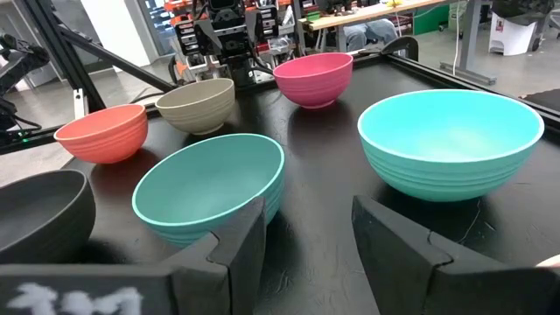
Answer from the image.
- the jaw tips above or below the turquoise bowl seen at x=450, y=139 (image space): Below
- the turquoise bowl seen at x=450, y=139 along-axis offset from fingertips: 20.9 cm
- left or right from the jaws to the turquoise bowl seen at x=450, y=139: Right
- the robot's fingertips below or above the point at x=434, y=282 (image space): Above
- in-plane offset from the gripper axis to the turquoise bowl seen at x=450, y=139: Right 18.0 cm; down 3.5 cm
